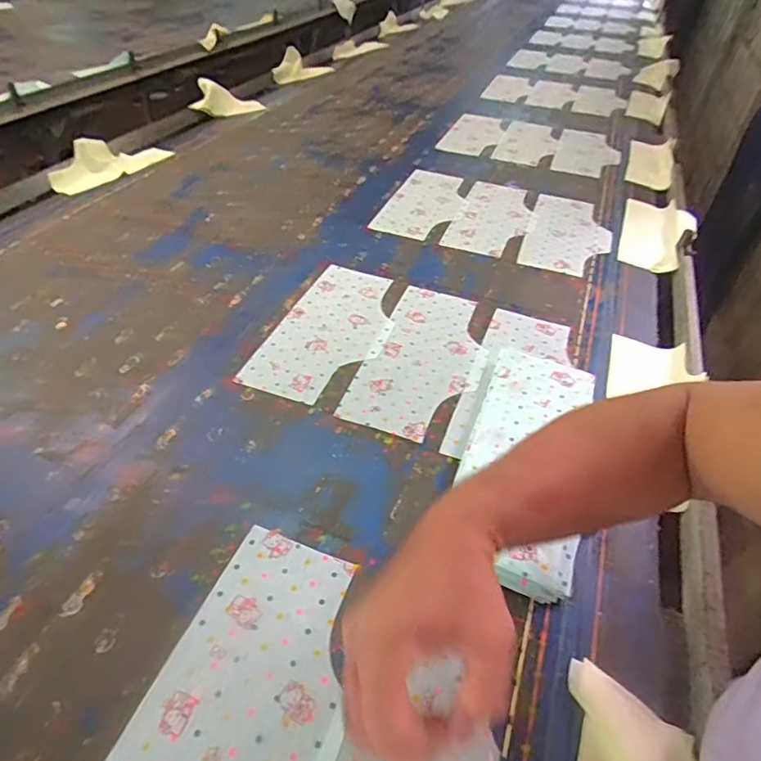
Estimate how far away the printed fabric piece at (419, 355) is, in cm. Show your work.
Edge pixels: (465, 299), (386, 433)
Physical size ≈ 23.4 cm
Size in the image = √((465 − 386)² + (433 − 299)²) = 156 px
Focal length ≈ 500 px
Depth = focal length × physical size ÷ size in the image = 500 × 23.4 ÷ 156 = 75.0 cm
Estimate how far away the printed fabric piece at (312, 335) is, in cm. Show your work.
Edge pixels: (382, 278), (277, 396)
Physical size ≈ 25.0 cm
Size in the image = √((382 − 277)² + (396 − 278)²) = 158 px
Depth = focal length × physical size ÷ size in the image = 500 × 25.0 ÷ 158 = 79.1 cm
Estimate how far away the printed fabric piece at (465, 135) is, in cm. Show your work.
Edge pixels: (435, 148), (501, 120)
Physical size ≈ 21.0 cm
Size in the image = √((501 − 435)² + (148 − 120)²) = 72 px
Depth = focal length × physical size ÷ size in the image = 500 × 21.0 ÷ 72 = 145.8 cm
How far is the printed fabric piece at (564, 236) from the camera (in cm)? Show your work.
Edge pixels: (526, 227), (611, 245)
Physical size ≈ 18.1 cm
Size in the image = √((611 − 526)² + (245 − 227)²) = 87 px
Depth = focal length × physical size ÷ size in the image = 500 × 18.1 ÷ 87 = 104.0 cm
